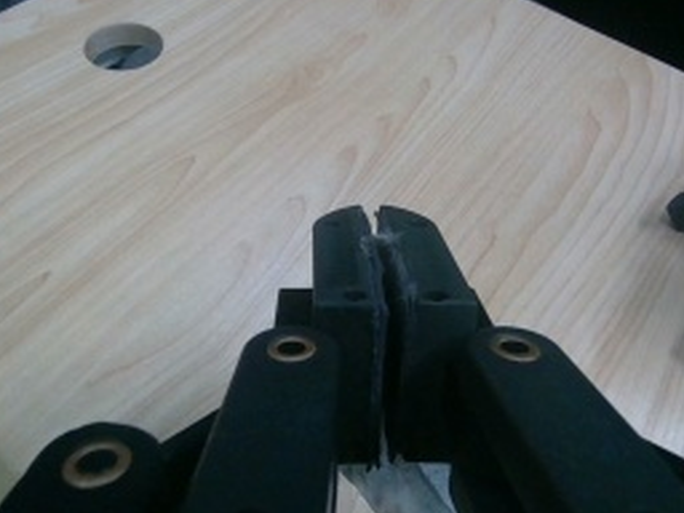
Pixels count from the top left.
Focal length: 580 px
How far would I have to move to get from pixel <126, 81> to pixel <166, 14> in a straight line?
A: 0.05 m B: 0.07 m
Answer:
B
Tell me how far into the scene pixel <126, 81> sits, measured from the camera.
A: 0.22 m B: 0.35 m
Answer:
B
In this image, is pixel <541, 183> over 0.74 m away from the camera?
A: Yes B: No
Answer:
B
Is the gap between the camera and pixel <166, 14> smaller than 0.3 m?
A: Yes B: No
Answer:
B
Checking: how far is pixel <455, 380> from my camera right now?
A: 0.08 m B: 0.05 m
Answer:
A
